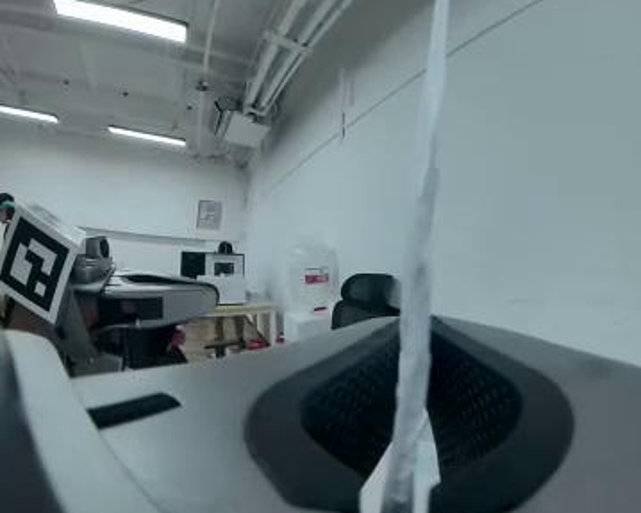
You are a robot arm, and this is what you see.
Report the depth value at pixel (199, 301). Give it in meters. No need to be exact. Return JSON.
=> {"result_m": 0.27}
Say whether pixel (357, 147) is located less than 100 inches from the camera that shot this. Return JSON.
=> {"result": true}
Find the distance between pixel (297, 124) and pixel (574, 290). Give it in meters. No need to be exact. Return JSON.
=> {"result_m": 3.17}
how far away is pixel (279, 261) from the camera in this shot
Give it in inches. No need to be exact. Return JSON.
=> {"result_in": 136}
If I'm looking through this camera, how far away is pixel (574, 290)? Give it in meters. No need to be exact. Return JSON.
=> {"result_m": 0.56}
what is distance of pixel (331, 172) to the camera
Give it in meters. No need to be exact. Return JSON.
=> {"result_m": 2.10}
